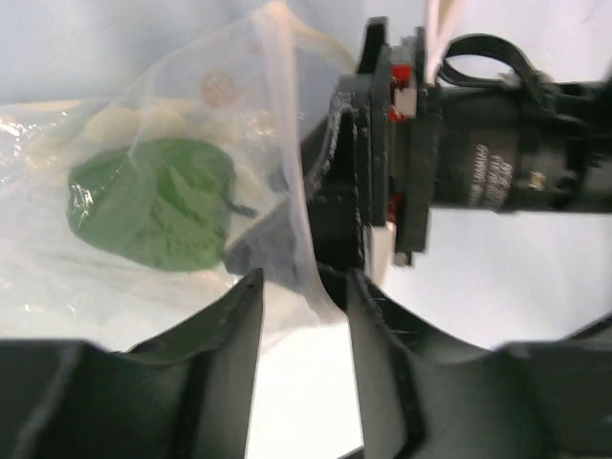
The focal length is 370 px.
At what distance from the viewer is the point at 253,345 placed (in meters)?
0.121

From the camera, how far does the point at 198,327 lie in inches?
3.48

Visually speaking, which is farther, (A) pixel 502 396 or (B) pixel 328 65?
(B) pixel 328 65

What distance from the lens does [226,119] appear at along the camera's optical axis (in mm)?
248

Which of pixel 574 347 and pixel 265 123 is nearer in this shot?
pixel 574 347

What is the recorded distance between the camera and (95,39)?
0.220 metres

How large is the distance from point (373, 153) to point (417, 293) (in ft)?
0.749

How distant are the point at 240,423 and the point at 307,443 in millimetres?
267

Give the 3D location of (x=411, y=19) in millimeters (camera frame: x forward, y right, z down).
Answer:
(269, 73, -148)

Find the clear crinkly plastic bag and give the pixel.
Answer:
(143, 86)

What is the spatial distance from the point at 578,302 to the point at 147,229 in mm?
414

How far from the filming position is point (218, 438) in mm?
78

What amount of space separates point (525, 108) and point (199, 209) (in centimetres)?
18.6

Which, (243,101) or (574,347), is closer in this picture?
(574,347)

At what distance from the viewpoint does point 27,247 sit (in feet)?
0.768

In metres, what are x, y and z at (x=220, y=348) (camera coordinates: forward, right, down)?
(0.077, -0.018, 0.025)

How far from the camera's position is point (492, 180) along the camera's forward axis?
15.2 centimetres

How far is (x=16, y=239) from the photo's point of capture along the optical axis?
0.232 metres
